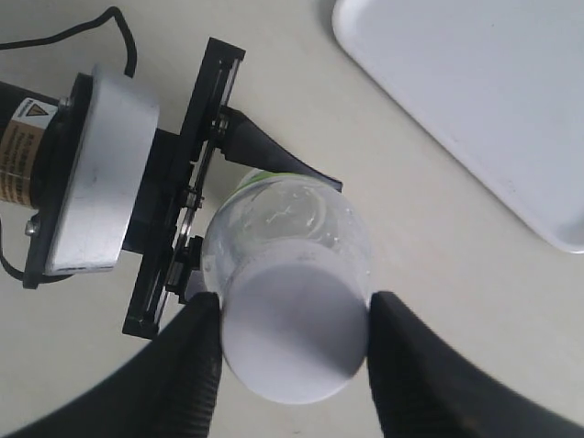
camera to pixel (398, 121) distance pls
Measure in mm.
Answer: 337
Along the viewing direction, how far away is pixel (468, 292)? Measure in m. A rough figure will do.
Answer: 0.34
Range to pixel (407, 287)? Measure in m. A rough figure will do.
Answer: 0.34
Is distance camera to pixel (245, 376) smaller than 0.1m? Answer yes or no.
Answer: yes
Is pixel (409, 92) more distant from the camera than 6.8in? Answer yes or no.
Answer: yes
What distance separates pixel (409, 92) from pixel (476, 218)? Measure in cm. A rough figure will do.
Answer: 11
